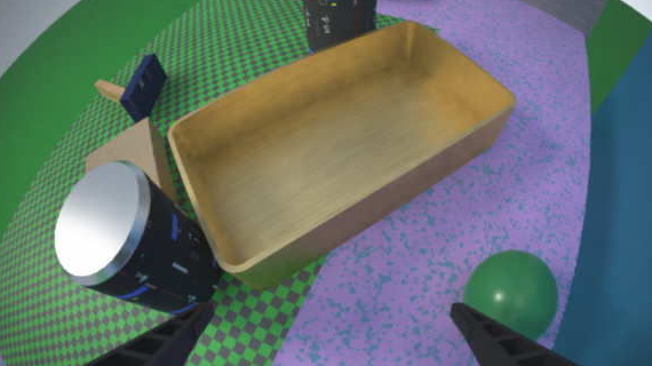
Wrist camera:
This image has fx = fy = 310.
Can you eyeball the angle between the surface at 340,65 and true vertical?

0°

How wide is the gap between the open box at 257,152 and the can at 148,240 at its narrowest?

7 mm

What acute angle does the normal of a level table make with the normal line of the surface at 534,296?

8°

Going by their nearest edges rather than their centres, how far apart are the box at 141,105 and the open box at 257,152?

108 mm

